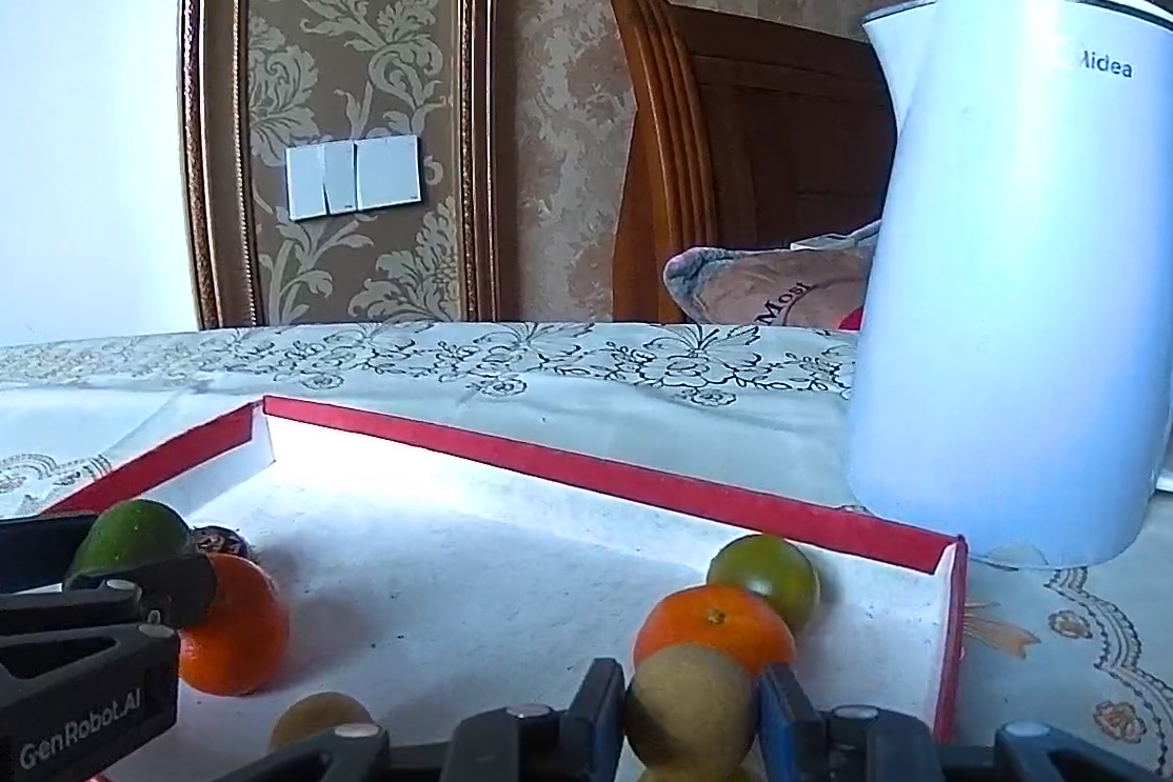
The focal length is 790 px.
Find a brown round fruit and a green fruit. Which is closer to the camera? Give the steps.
Brown round fruit: at (688, 714), depth ≈ 12.8 cm
Green fruit: at (769, 566), depth ≈ 23.2 cm
Compare the depths: 12.8 < 23.2
Closer: brown round fruit
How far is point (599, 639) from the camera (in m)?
0.25
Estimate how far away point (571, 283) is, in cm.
118.6
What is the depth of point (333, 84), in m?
0.79
